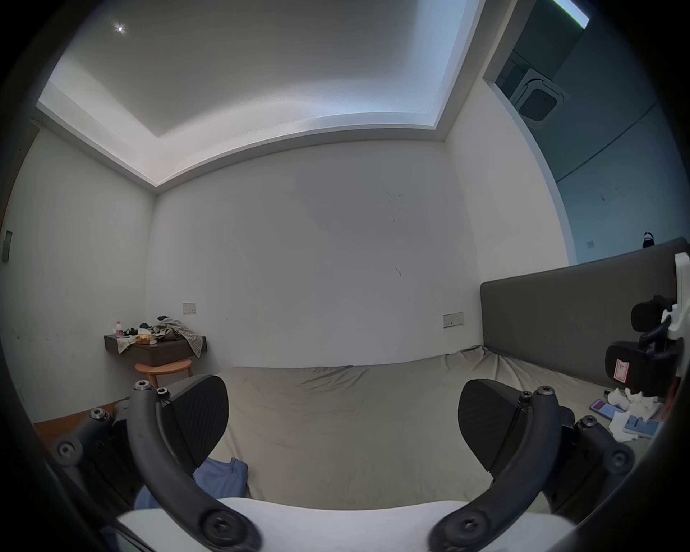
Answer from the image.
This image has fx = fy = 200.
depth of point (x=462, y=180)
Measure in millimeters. About 1464 millimeters.
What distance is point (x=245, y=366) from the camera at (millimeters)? About 1430 millimeters.
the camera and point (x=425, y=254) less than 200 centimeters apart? Yes.
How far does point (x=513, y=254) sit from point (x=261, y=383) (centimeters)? About 178.5 centimeters.
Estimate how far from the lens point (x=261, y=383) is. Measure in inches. About 43.2 inches.
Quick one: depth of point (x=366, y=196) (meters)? About 1.538 meters.
